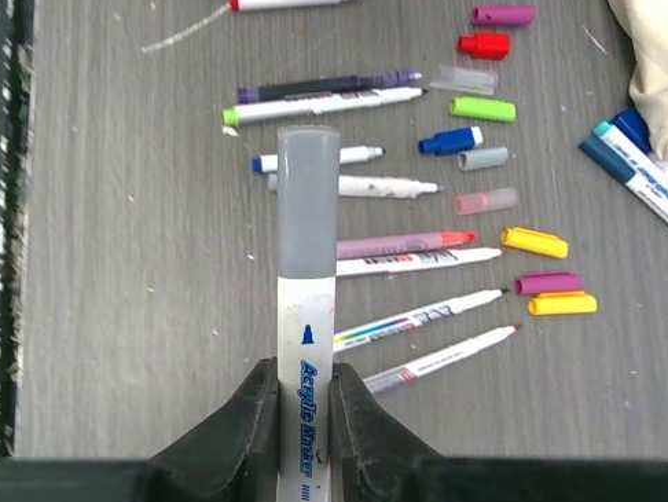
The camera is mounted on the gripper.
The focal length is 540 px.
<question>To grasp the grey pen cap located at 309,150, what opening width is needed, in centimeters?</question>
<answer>1.2 cm</answer>
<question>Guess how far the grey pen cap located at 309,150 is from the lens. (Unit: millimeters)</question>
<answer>104 mm</answer>
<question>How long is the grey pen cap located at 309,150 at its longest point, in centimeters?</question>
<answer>3.0 cm</answer>
